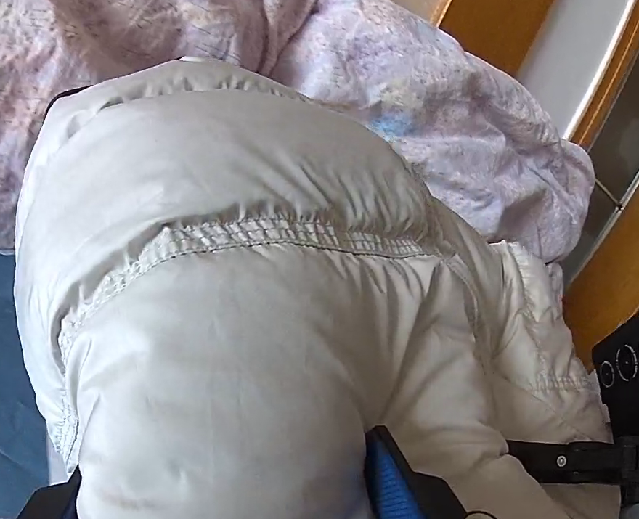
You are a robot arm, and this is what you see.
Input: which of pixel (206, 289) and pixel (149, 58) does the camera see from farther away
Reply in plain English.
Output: Checking pixel (206, 289) against pixel (149, 58), the farther from the camera turns out to be pixel (149, 58).
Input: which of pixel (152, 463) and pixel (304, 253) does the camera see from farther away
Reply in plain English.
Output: Checking pixel (152, 463) against pixel (304, 253), the farther from the camera turns out to be pixel (304, 253).
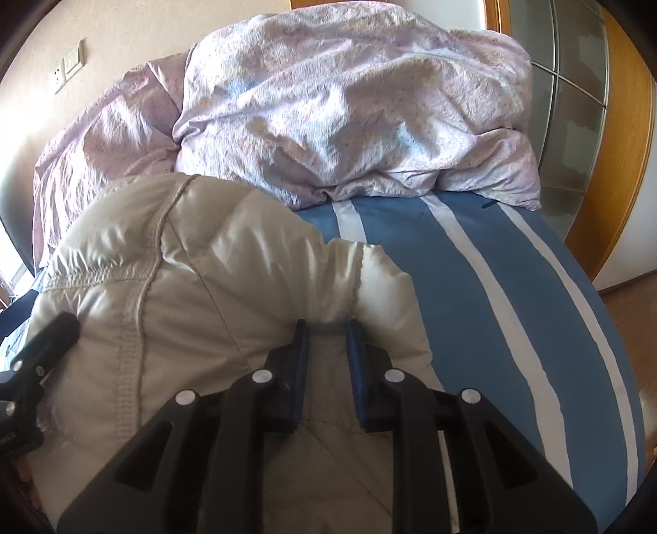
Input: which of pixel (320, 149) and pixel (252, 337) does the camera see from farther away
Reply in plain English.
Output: Checking pixel (320, 149) against pixel (252, 337), the farther from the camera turns out to be pixel (320, 149).
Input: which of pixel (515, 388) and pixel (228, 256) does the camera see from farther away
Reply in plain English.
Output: Checking pixel (515, 388) against pixel (228, 256), the farther from the camera turns out to be pixel (515, 388).
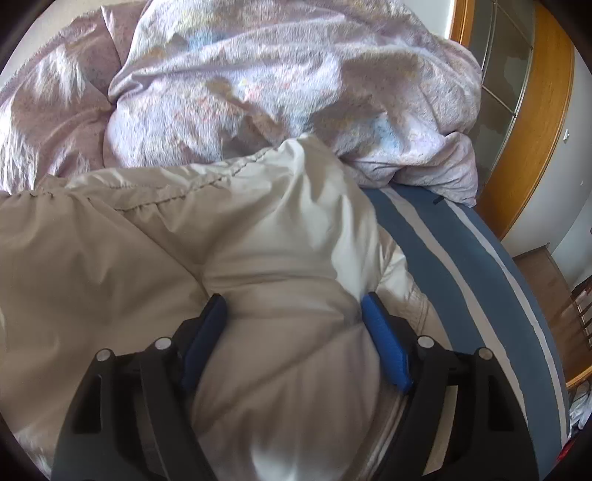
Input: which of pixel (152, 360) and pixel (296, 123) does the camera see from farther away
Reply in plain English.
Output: Checking pixel (152, 360) against pixel (296, 123), the farther from the camera turns out to be pixel (296, 123).
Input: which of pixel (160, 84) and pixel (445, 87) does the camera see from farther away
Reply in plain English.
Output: Checking pixel (160, 84) against pixel (445, 87), the farther from the camera turns out to be pixel (445, 87).
